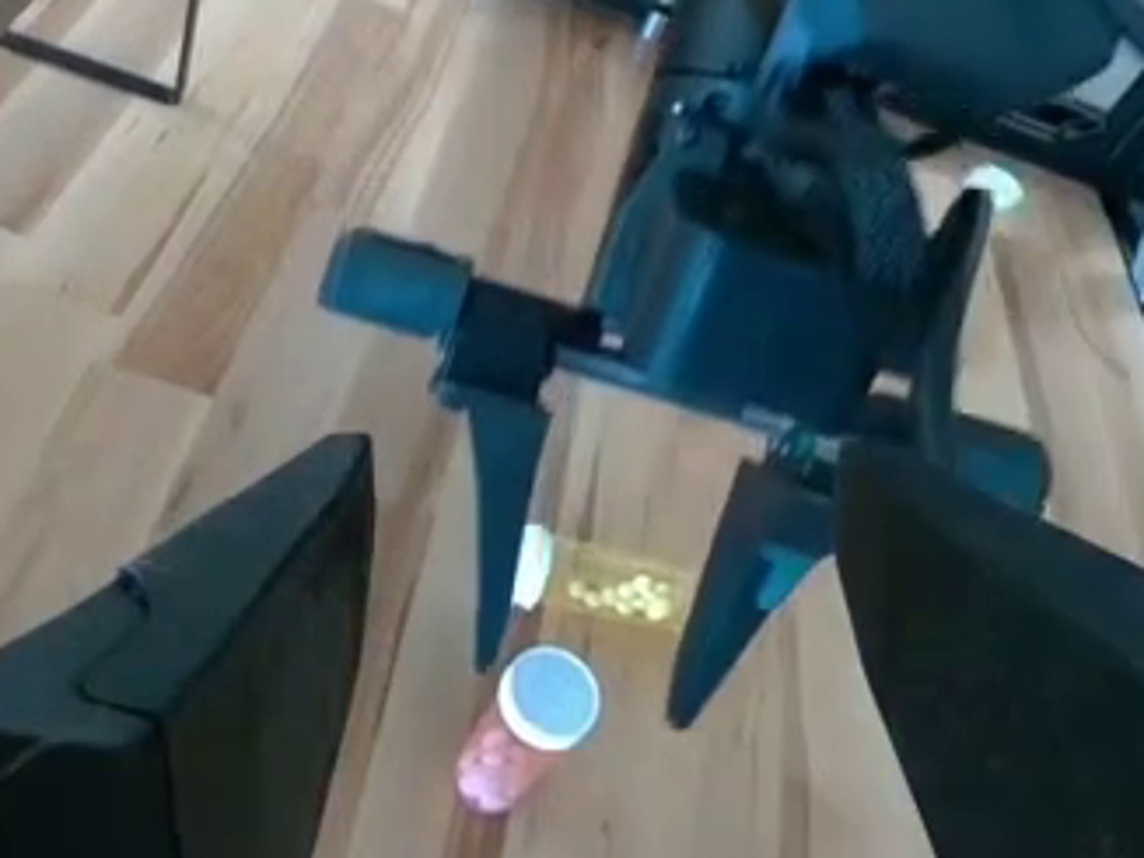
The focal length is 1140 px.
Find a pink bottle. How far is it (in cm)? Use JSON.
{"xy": [540, 719], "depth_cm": 29.6}
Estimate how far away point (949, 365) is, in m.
0.24
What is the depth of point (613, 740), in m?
0.37
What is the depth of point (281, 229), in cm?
47.9
